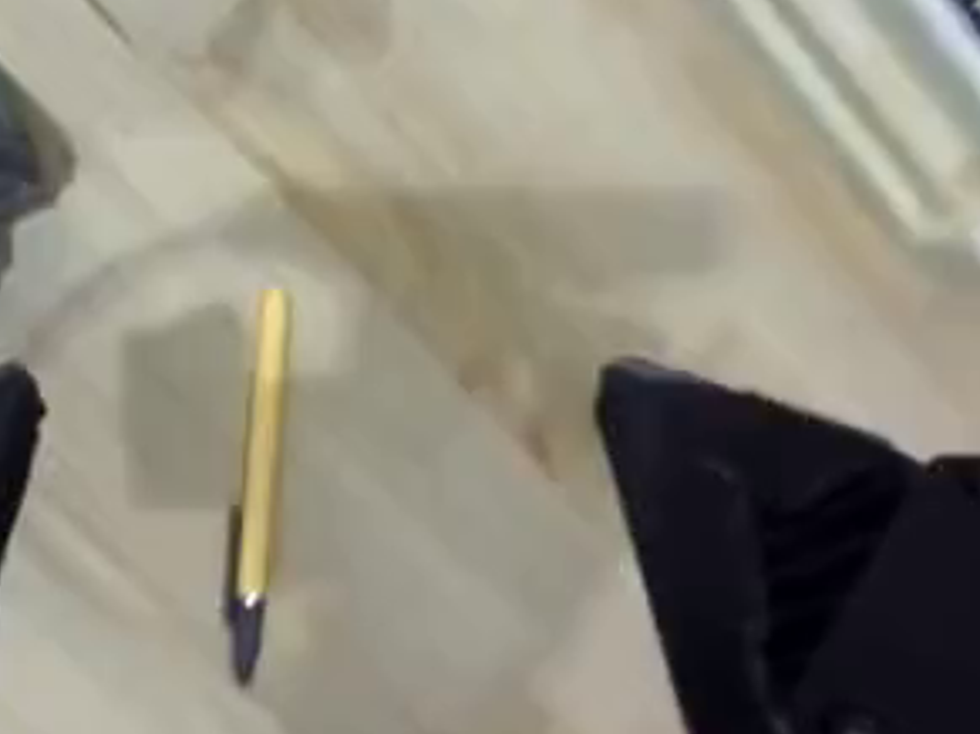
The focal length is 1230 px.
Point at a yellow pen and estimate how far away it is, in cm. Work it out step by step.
Location: (271, 368)
Endpoints: (237, 677), (282, 292)
Apparent size = sqrt((282 - 237)^2 + (677 - 292)^2) = 388 px
Real size: about 14.0 cm
Depth = focal length * real size / apparent size = 1230 * 14.0 / 388 = 44.4 cm
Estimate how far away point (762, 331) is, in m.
0.452
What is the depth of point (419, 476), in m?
0.448
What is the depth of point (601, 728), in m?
0.461
